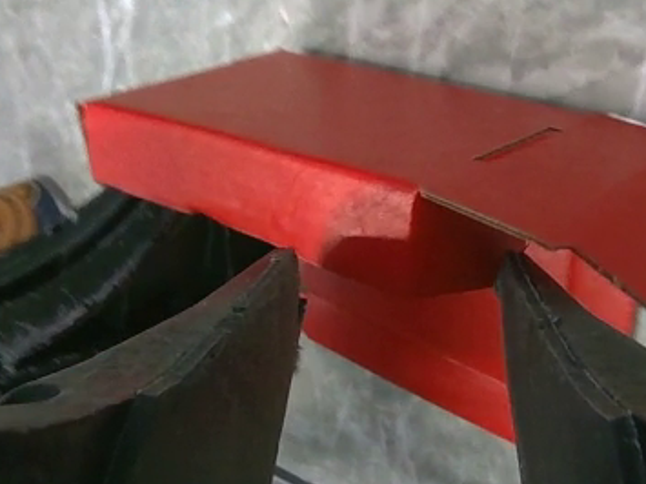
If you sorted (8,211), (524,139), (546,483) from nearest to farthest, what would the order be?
(546,483) < (524,139) < (8,211)

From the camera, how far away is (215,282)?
25.2 centimetres

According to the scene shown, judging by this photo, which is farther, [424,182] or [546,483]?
[424,182]

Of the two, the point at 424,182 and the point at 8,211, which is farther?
the point at 8,211

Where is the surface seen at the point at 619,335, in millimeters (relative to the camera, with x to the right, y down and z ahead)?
(40, 13, 94)

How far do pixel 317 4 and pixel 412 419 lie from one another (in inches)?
6.78

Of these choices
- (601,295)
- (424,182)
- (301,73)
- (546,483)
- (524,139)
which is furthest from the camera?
(301,73)

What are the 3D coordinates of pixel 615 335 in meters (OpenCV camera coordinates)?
(0.040, 0.013, 0.094)

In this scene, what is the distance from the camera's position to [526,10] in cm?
19.1

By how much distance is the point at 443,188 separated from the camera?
0.142 meters

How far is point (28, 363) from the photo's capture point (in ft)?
0.660

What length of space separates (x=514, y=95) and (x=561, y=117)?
0.025 meters

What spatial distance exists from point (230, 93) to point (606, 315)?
0.128m

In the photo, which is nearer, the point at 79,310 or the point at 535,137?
the point at 535,137

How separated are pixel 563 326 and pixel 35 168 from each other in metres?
0.486

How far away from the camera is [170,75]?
344mm

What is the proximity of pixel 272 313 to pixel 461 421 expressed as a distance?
179 mm

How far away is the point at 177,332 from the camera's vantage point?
0.340 feet

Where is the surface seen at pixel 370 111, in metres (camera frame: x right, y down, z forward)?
(0.013, -0.035, 0.190)

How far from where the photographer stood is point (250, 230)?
0.598 ft

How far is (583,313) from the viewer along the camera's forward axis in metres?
0.103

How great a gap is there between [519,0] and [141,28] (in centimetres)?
21.4

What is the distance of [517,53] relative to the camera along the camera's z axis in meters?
0.199
